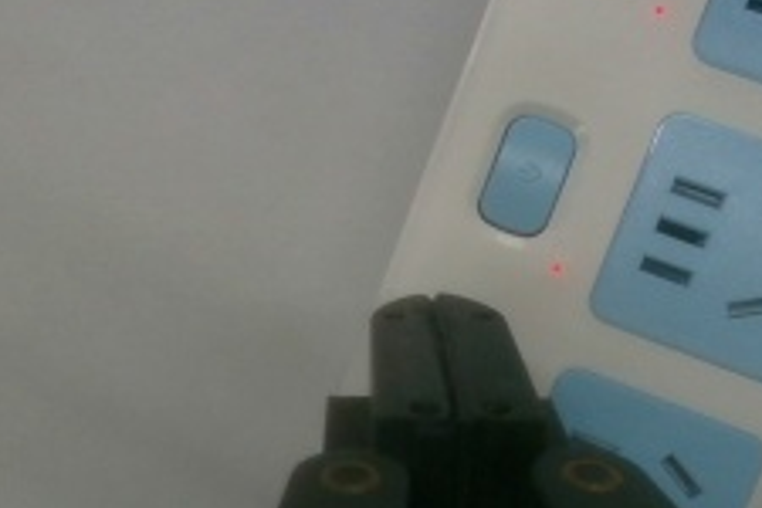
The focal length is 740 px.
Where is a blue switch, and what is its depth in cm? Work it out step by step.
Location: (533, 157)
Opposite edges: (506, 227), (549, 120)
Size in pixels = sqrt((549 - 506)**2 + (227 - 120)**2) = 115 px
True size ~ 1.8 cm
Depth = focal length * true size / size in pixels = 740 * 1.8 / 115 = 11.6 cm
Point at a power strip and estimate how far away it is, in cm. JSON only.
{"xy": [726, 42], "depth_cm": 11.1}
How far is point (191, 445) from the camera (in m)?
0.155
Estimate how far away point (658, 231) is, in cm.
11.3
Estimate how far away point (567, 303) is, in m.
0.116
